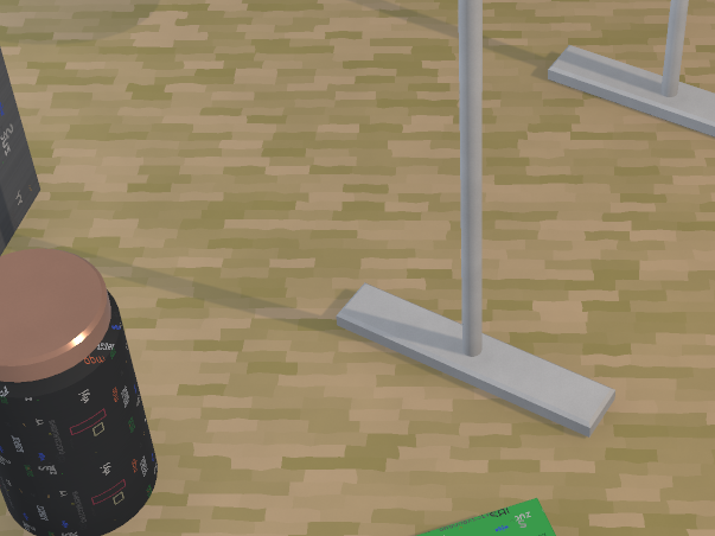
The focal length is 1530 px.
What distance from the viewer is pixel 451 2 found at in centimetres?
108.0

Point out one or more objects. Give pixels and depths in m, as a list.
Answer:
- jar (52, 393): 0.691 m

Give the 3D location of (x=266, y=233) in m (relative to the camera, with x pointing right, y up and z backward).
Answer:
(-0.055, 0.021, -0.928)

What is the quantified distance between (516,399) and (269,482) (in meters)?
0.139

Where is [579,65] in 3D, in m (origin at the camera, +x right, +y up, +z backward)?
(0.146, 0.133, -1.004)

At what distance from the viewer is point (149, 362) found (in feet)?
2.823

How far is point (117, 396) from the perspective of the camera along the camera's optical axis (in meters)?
0.725

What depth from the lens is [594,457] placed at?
79.6cm

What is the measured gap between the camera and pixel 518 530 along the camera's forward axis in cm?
73.4

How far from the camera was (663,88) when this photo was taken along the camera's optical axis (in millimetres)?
975

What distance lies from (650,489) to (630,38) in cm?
37.7

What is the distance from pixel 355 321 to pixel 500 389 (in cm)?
9.4

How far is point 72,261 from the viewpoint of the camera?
2.362 ft

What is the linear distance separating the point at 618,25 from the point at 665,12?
3.7 centimetres

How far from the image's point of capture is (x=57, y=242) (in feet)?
3.060
